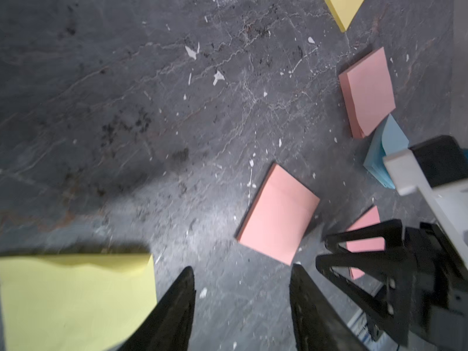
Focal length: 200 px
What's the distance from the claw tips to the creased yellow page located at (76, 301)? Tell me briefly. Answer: Distance is 108 mm.
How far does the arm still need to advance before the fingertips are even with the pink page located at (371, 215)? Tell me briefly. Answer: It's 162 mm.
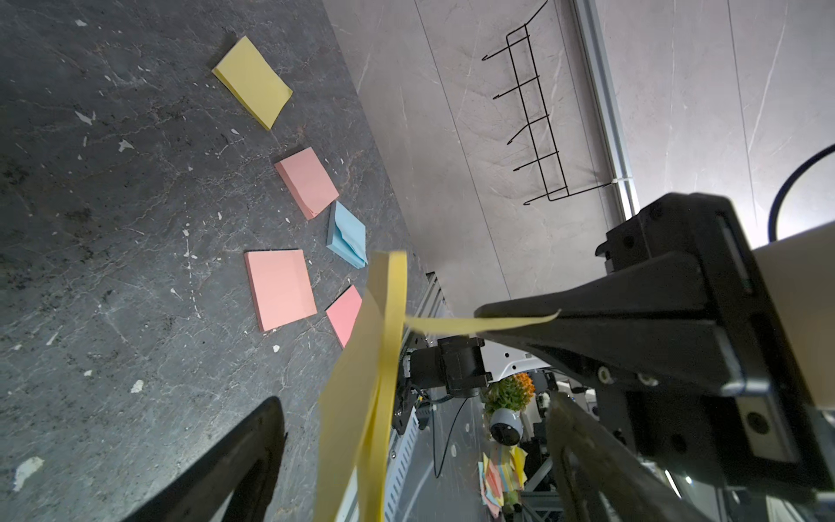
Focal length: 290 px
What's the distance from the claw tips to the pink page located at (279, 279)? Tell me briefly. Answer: Distance is 265 mm.
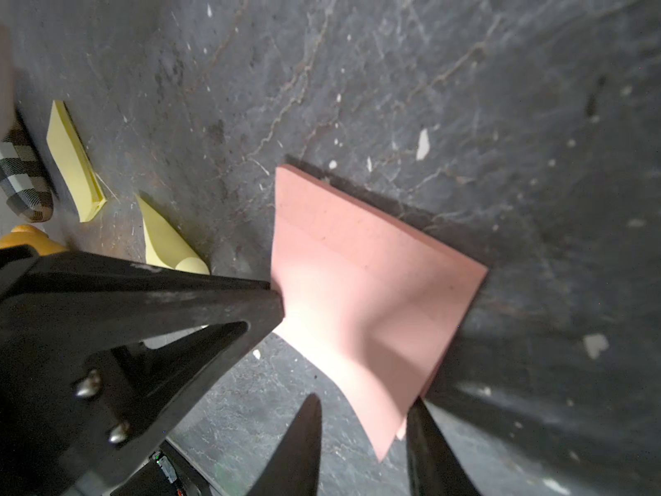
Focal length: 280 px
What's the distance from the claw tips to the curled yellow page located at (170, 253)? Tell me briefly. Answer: Distance is 139 mm.
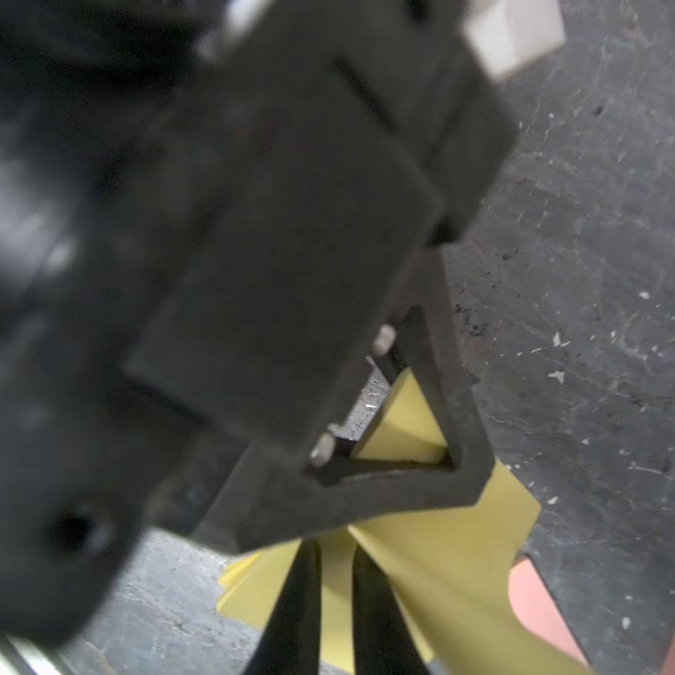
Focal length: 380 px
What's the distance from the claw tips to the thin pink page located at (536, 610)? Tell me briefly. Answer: Distance is 232 mm.
